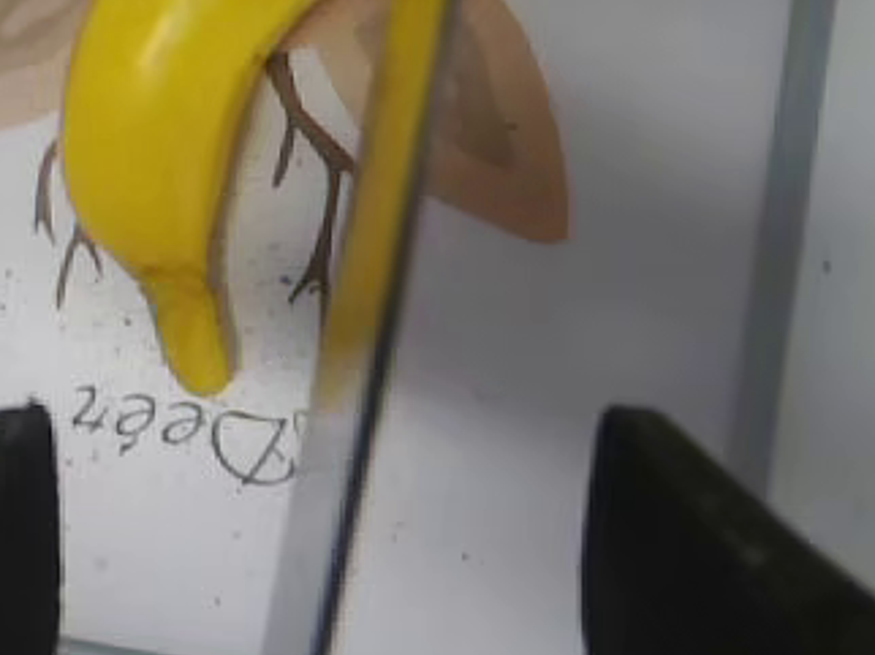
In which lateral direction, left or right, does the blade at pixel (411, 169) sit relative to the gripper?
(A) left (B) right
(B)
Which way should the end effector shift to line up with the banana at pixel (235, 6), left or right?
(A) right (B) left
(B)
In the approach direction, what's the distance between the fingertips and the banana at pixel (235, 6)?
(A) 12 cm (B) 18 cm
(A)
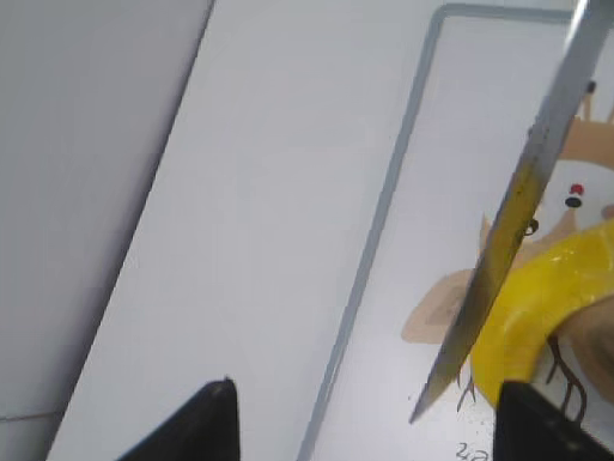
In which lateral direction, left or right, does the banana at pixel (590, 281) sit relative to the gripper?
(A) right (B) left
(A)
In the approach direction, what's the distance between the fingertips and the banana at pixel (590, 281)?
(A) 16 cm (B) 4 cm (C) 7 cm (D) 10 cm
(A)
